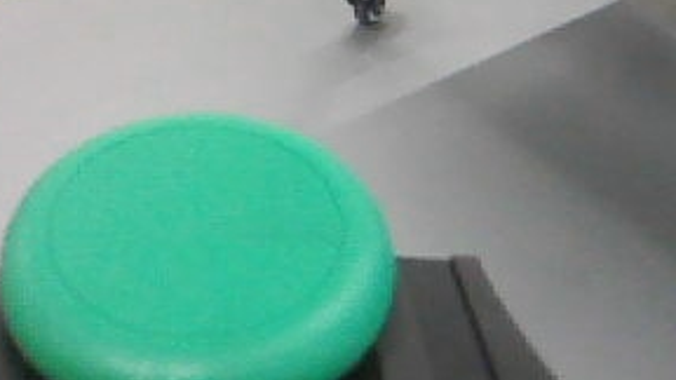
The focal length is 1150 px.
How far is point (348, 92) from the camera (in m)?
1.824
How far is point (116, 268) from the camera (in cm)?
10.2
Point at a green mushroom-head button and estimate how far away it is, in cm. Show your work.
Location: (198, 261)
Endpoints: (4, 308), (388, 231)
Size in pixels = √((388 - 4)² + (308 - 231)²) = 392 px
True size ≈ 3.5 cm
Depth = focal length · true size / size in pixels = 1150 · 3.5 / 392 = 10.3 cm
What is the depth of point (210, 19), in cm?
200.6
